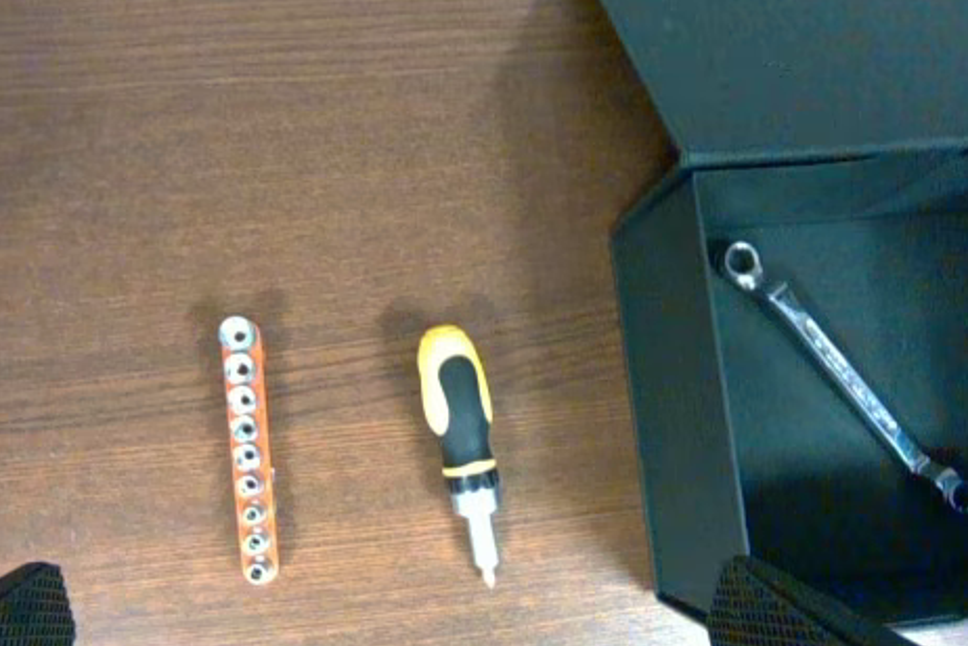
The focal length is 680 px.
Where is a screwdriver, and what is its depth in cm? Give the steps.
Location: (457, 397)
Edges: (441, 325), (493, 586)
Apparent size = √((493 − 441)² + (586 − 325)²) = 266 px
Actual size ≈ 12.4 cm
Distance = focal length × actual size ÷ apparent size = 680 × 12.4 ÷ 266 = 31.7 cm
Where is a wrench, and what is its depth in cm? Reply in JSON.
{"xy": [740, 261], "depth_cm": 34.1}
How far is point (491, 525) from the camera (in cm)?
32.0
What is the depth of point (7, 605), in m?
0.08
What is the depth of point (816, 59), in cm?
29.6
